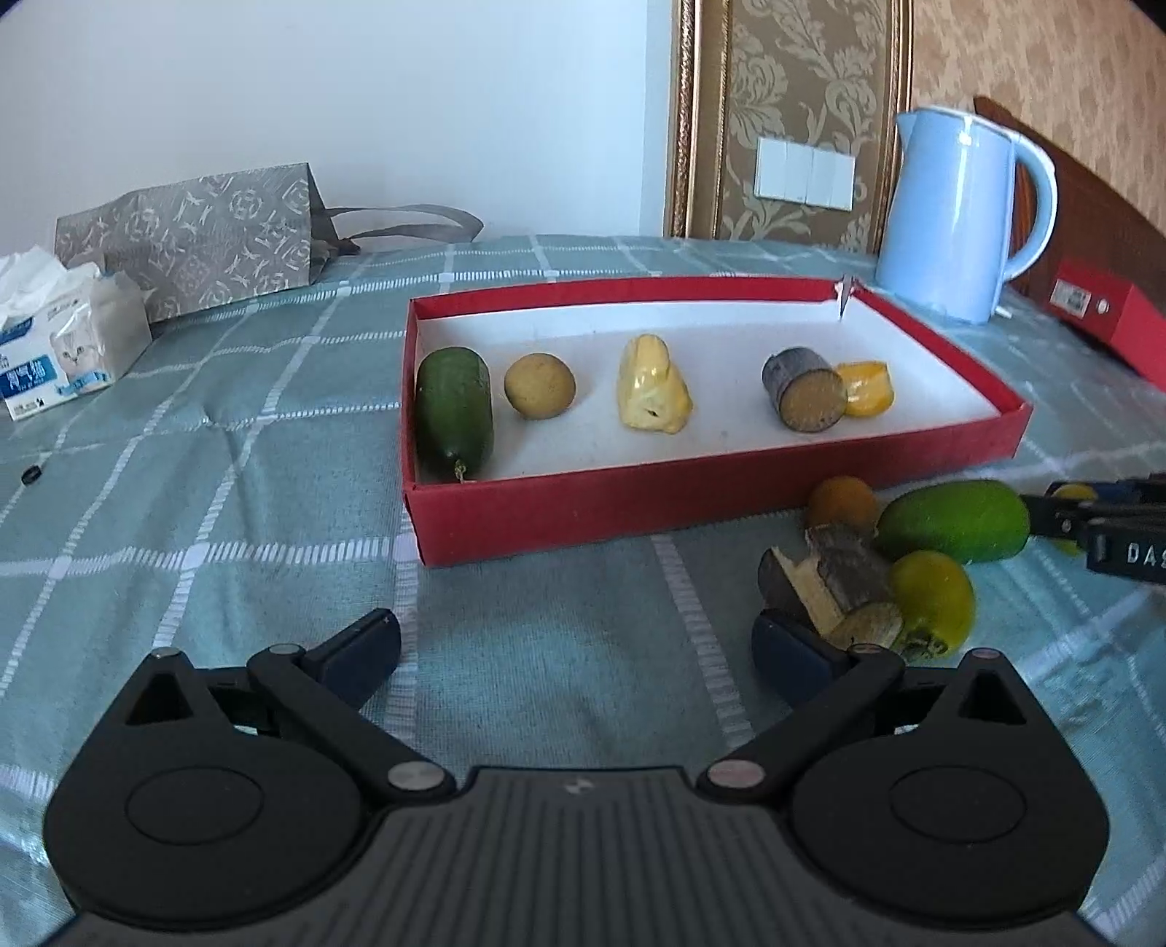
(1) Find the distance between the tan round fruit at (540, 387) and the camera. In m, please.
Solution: 0.23
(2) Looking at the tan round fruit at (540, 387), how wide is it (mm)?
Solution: 31
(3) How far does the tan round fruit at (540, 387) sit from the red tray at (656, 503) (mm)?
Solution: 83
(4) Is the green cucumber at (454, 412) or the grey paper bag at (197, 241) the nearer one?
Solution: green cucumber
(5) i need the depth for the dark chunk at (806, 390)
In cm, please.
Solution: 24
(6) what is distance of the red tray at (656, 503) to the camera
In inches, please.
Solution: 7
